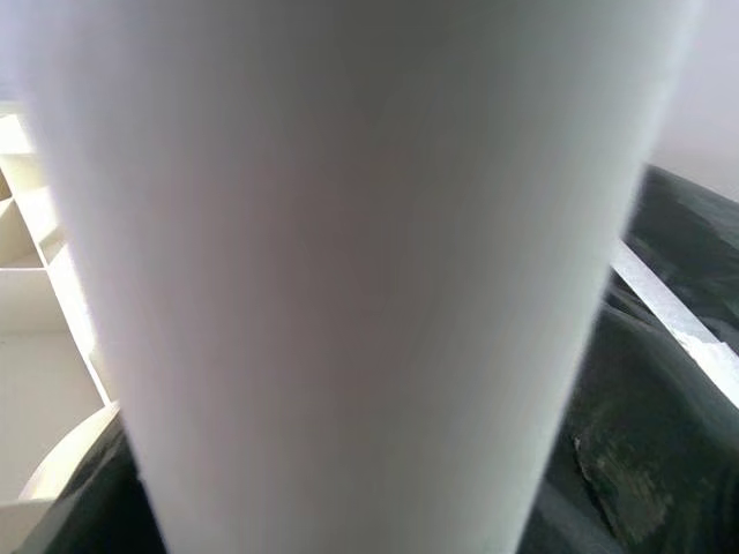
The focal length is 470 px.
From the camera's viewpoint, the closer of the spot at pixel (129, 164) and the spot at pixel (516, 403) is the spot at pixel (129, 164).
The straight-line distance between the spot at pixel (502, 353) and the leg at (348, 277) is 2.8 cm.
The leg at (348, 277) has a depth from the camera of 5.0 cm.
